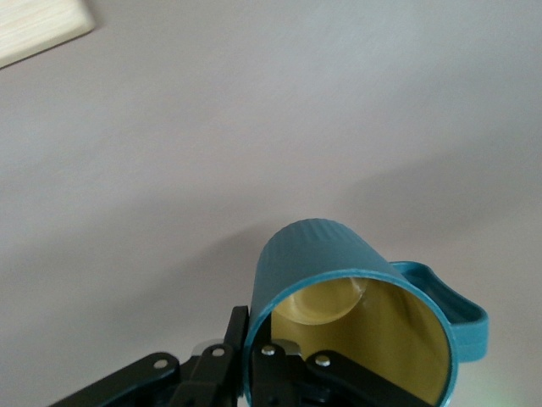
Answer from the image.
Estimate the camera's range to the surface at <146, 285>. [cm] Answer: 33.6
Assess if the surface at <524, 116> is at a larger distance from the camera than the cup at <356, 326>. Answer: yes
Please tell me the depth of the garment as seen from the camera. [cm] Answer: not in frame
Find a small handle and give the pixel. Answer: <453, 308>
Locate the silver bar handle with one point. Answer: silver bar handle not found
